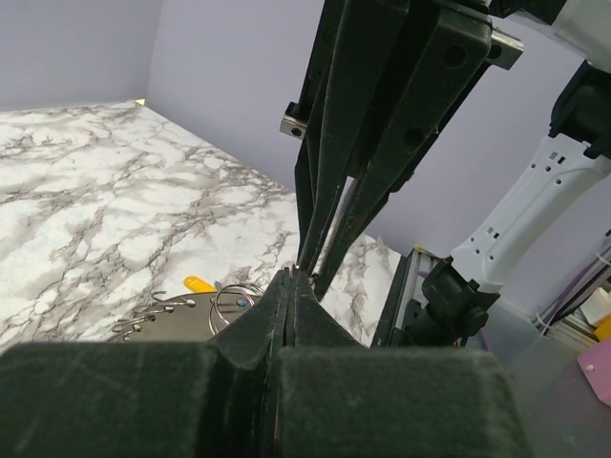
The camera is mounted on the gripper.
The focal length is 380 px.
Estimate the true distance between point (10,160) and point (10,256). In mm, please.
About 207 millimeters, straight-line.
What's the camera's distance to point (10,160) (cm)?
It's 53.1 centimeters away.
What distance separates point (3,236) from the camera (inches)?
I'd estimate 16.7 inches.
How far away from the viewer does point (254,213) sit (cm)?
Looks like 68.5 centimeters.
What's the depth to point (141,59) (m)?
It's 0.842 meters away.
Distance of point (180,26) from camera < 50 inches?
Yes
